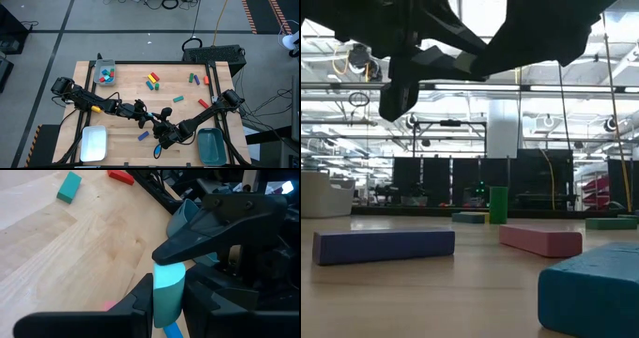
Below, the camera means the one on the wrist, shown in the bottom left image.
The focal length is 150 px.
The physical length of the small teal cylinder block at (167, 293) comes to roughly 1.4 inches.
